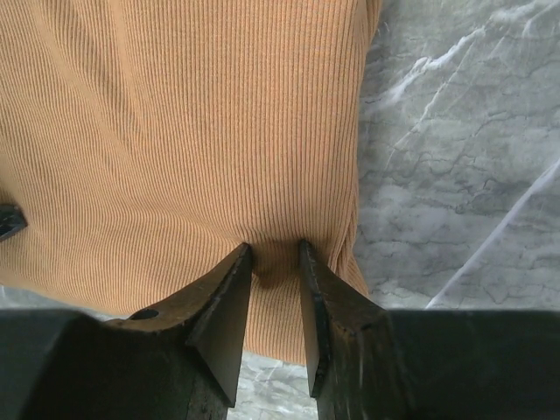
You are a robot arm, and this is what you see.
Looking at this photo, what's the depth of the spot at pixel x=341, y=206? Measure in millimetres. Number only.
131
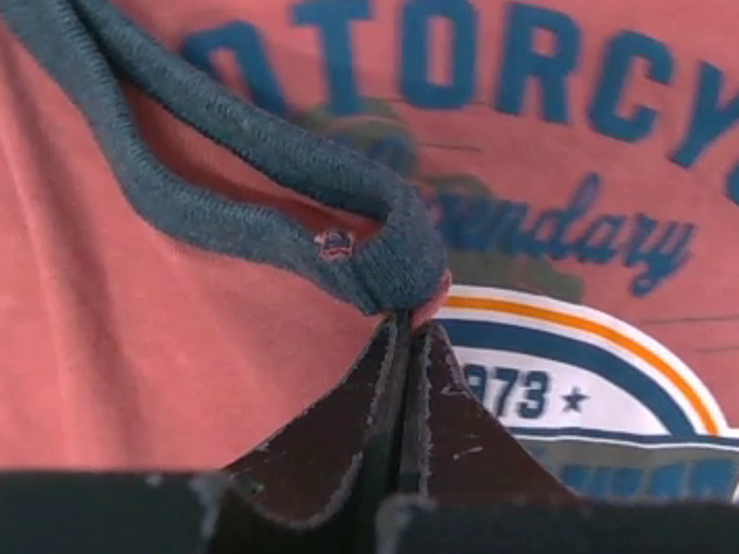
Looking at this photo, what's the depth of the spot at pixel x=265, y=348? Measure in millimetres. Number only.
196
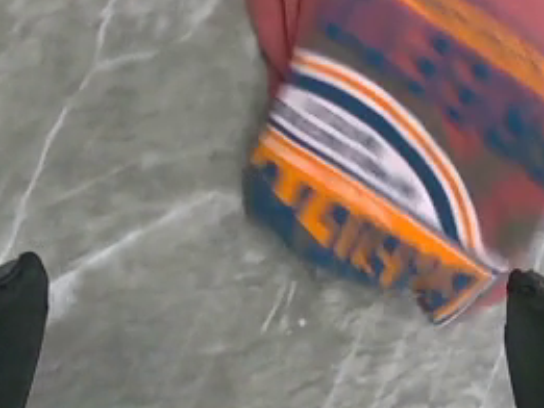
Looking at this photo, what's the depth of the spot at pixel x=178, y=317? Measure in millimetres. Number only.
366
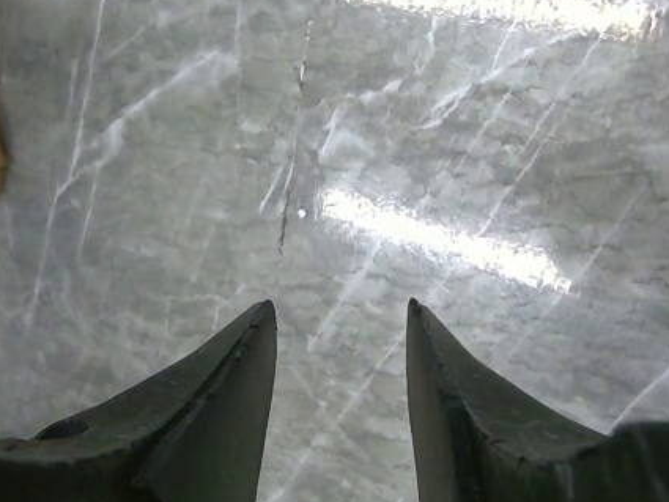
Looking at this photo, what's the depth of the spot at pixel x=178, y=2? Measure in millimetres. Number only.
272
